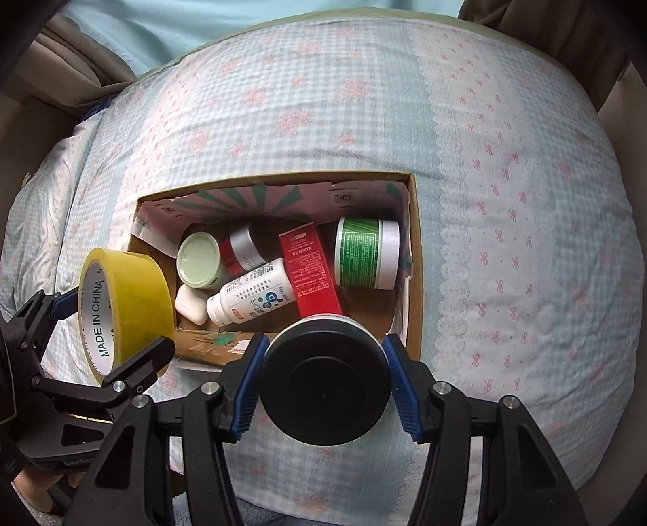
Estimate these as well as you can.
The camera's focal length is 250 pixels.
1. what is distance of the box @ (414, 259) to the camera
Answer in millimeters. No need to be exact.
The box @ (414, 259) sits about 179 millimeters away.
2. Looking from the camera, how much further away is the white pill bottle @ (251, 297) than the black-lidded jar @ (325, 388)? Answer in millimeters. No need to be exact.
168 millimeters, approximately.
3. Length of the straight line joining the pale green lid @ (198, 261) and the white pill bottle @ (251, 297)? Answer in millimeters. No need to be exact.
It comes to 87 millimeters.
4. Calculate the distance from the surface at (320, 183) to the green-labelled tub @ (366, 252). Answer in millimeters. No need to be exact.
Best guess: 71 millimeters.
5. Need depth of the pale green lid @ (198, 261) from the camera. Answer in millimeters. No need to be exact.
The camera is 272 millimeters from the pale green lid @ (198, 261).
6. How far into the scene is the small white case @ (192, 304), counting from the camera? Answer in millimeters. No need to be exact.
Around 293 millimeters.
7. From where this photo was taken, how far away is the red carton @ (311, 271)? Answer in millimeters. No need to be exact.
Maybe 248 millimeters.
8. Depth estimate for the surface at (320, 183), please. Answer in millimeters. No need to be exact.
About 204 millimeters from the camera.
